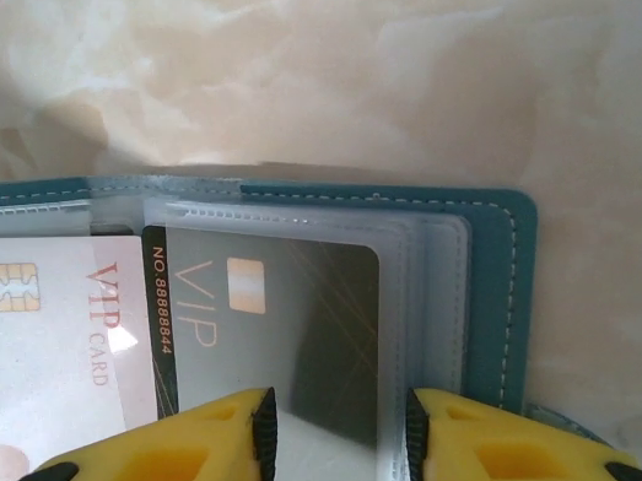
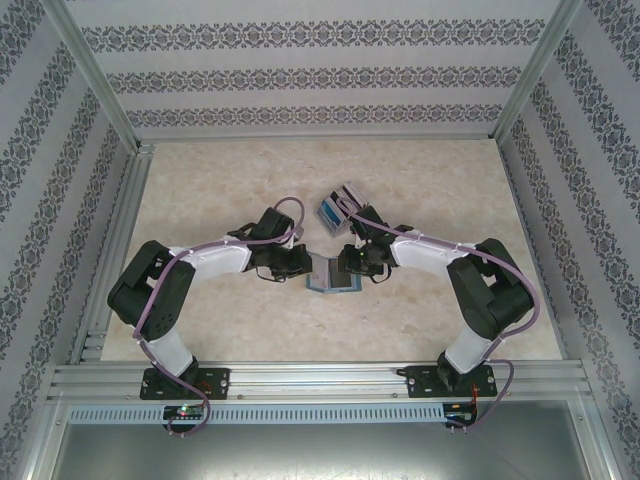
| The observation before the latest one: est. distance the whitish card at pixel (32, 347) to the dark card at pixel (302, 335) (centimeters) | 6.5 |
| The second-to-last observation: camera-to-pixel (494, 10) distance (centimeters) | 7.8 |
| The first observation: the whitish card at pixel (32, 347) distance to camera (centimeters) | 11.2 |
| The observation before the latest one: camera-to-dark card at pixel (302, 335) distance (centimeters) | 9.4 |
